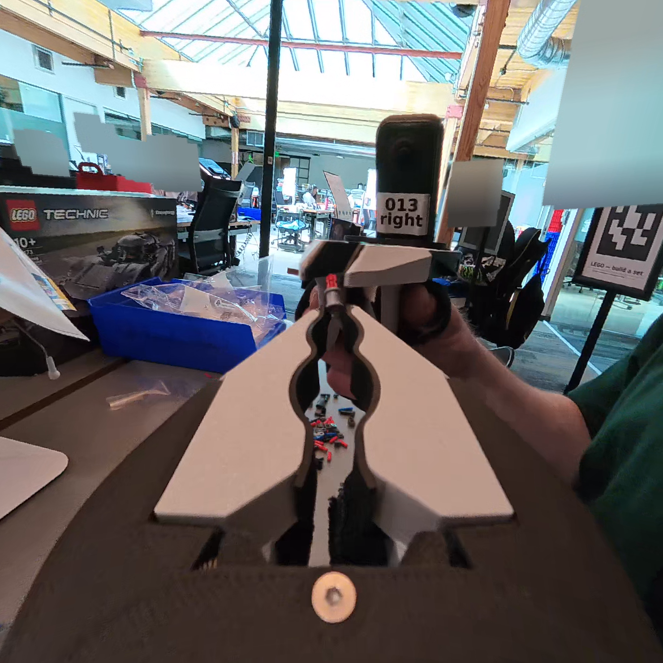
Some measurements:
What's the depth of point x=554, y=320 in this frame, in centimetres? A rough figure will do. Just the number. 415
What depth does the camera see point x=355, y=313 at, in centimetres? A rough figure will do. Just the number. 13
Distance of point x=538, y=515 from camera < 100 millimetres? yes
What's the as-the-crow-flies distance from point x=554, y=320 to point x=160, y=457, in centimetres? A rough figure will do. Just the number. 485
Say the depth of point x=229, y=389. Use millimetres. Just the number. 91
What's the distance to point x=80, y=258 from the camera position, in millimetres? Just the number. 602
